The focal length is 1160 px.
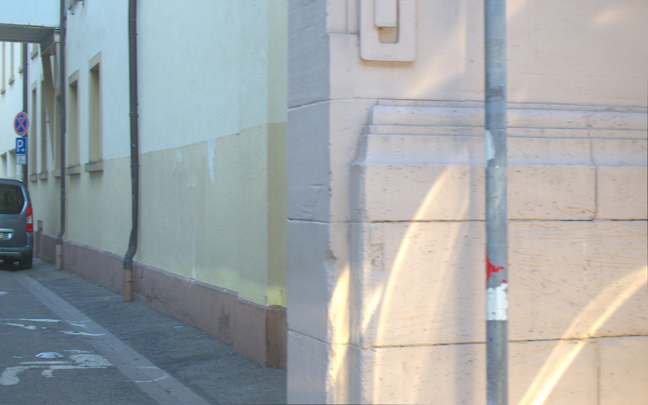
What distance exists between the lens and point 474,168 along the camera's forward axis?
327 cm

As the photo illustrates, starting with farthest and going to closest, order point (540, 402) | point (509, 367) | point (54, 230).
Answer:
point (54, 230) > point (540, 402) > point (509, 367)

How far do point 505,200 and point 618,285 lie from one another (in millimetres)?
456

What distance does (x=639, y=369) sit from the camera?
3.45 m

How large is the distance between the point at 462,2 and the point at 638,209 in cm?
81

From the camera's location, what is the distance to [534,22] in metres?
3.49

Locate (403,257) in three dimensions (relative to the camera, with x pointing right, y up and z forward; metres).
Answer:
(0.23, -0.16, 3.23)

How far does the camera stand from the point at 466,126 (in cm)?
333

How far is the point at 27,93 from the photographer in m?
32.8

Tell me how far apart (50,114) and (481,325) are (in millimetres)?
24627

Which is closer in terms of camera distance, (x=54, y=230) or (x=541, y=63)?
(x=541, y=63)

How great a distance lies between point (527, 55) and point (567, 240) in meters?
0.57

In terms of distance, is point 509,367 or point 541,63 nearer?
point 509,367

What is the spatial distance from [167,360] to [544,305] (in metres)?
6.07

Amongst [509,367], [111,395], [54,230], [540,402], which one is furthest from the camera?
[54,230]

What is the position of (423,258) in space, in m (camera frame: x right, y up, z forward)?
(0.29, -0.17, 3.25)

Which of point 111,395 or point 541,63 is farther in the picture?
point 111,395

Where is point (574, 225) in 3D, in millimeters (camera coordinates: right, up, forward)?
(748, -81, 3423)

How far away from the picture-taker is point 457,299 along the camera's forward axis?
3.28m

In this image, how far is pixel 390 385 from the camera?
10.5ft

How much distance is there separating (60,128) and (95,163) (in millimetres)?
5636

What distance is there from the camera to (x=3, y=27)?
21.9 metres

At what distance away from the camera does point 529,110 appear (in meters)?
3.44
